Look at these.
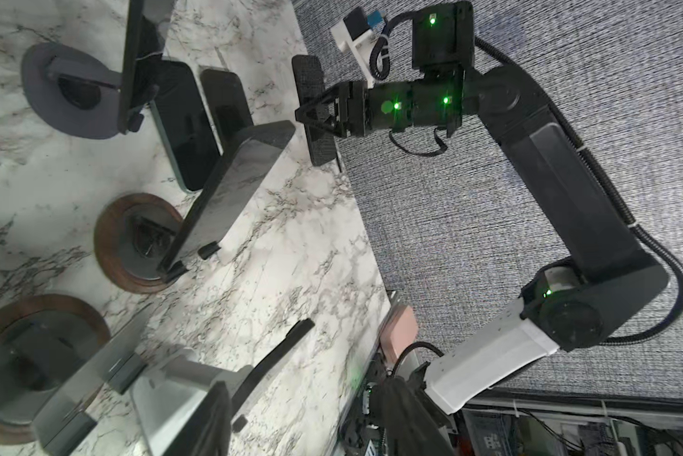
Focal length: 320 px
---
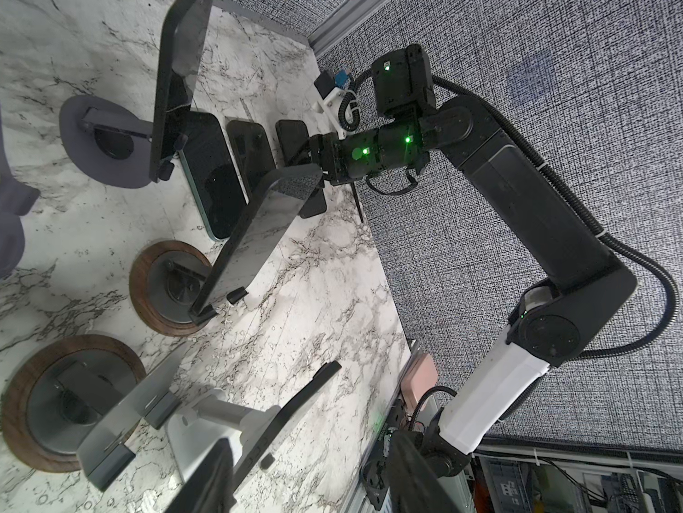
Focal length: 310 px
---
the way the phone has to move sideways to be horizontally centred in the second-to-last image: right.
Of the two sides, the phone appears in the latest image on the left.
